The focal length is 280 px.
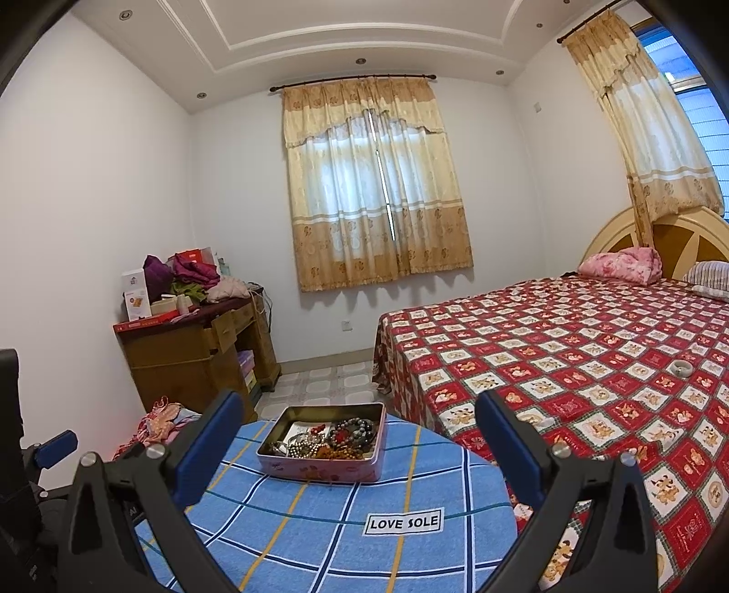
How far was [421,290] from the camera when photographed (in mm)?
2354

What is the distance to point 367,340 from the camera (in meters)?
2.41

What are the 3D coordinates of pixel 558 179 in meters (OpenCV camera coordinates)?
(1.878, -1.223, 1.867)

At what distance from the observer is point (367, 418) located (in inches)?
19.41

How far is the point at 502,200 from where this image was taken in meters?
2.20

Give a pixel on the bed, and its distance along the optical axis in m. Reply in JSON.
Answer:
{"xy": [569, 346], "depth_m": 0.626}

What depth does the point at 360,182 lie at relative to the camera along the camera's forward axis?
6.936 ft

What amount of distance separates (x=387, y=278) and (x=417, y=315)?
3.216 feet

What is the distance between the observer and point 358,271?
2.23 metres

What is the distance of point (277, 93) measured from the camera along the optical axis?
6.383 feet

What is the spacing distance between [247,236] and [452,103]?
231.9cm

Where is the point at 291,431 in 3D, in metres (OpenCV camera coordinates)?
(-0.124, 0.232, 0.498)

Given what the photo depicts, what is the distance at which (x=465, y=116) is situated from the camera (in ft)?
6.76

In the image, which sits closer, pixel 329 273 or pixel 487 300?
pixel 487 300

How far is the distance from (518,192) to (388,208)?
134.0cm

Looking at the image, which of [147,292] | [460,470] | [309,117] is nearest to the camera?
[460,470]

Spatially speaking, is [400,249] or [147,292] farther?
[400,249]

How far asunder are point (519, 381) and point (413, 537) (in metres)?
0.42
